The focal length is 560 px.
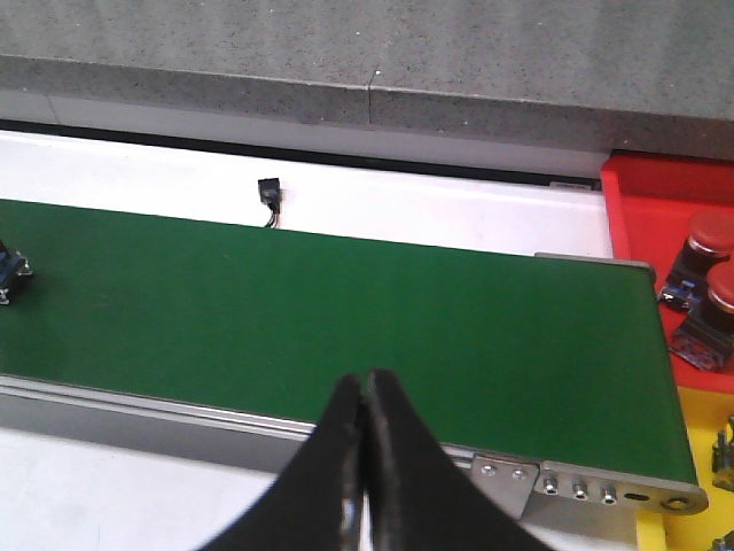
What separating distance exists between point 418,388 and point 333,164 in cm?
32.4

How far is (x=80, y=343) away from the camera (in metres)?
0.348

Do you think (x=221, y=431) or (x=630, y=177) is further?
(x=630, y=177)

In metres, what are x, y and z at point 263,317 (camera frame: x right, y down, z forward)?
(-0.064, 0.035, 0.358)

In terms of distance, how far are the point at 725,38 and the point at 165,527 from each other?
64.0cm

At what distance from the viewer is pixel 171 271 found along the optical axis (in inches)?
15.30

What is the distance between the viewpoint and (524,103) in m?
0.484

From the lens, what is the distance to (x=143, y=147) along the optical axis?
61.8cm

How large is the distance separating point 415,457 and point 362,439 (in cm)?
1.1

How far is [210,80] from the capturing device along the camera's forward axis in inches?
21.07

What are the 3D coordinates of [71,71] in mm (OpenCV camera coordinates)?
(-291, -190, 568)

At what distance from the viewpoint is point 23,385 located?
1.096 ft

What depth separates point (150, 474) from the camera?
362mm

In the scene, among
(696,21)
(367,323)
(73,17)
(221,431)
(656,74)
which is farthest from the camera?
(73,17)

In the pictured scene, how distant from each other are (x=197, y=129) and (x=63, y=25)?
0.602ft

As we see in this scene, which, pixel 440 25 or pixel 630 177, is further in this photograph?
pixel 440 25

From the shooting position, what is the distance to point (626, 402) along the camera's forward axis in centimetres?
31.0

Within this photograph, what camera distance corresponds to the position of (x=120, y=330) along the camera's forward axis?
354 millimetres

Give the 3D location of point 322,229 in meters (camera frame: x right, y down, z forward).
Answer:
(-0.037, -0.030, 0.518)

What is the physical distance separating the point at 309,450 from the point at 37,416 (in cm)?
35.0

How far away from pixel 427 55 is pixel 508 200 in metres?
0.159

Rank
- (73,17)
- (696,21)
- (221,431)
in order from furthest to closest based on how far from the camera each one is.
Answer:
(73,17) > (696,21) > (221,431)

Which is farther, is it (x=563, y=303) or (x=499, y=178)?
(x=499, y=178)
